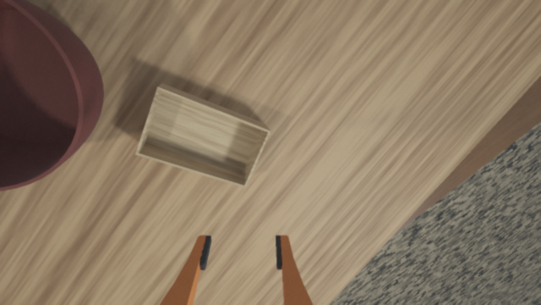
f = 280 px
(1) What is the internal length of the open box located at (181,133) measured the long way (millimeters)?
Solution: 81
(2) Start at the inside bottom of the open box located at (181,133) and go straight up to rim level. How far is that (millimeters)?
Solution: 21
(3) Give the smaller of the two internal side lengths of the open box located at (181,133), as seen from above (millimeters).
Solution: 47
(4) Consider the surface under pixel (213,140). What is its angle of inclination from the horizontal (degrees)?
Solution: 0
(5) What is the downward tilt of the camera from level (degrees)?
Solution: 66
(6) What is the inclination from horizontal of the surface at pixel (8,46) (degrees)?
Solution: 0
